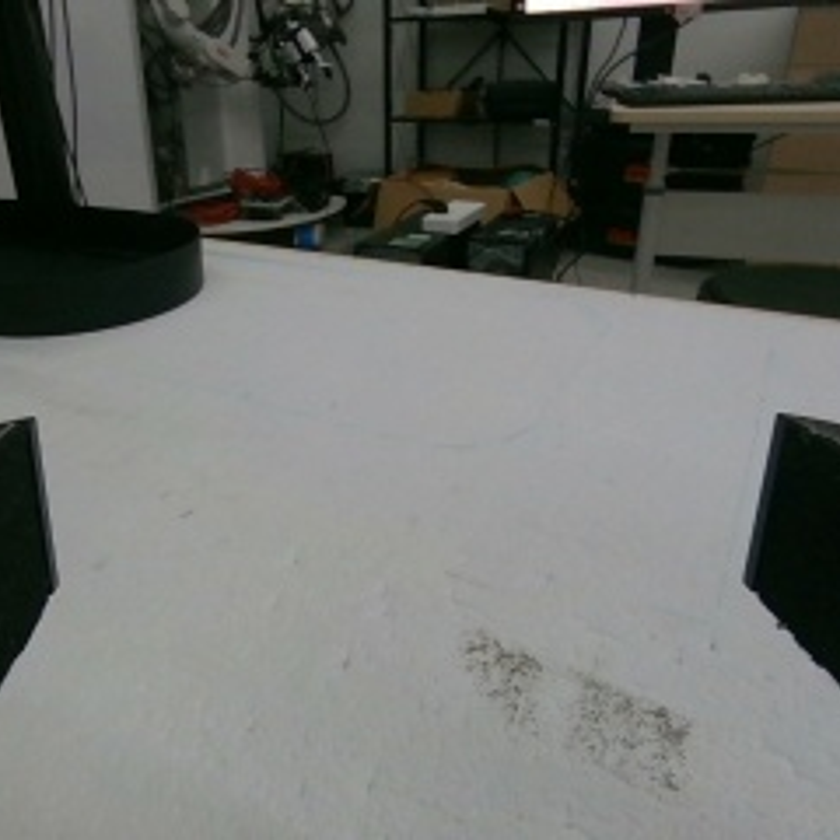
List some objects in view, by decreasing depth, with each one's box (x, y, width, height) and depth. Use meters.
1. cardboard box: [406, 91, 74, 28], 3.096 m
2. cardboard box: [374, 168, 200, 60], 2.620 m

